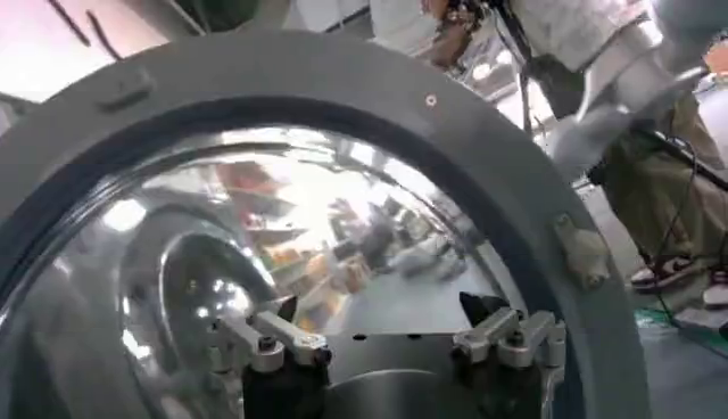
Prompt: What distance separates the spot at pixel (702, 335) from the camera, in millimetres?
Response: 925mm or so.

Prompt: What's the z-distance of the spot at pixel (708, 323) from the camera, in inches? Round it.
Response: It's roughly 37in from the lens.

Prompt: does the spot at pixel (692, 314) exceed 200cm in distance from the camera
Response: No

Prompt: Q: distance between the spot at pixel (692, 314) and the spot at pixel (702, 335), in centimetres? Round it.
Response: Roughly 10cm.

